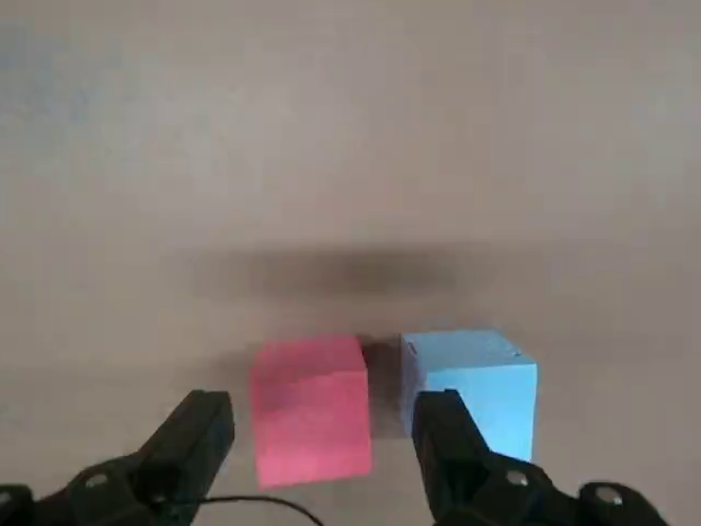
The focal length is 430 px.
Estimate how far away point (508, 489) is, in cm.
8.8
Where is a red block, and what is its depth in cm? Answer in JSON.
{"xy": [310, 382], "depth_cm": 21.5}
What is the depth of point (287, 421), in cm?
21.7
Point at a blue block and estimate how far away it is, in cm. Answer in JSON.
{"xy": [478, 364], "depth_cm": 22.8}
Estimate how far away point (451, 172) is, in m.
0.261
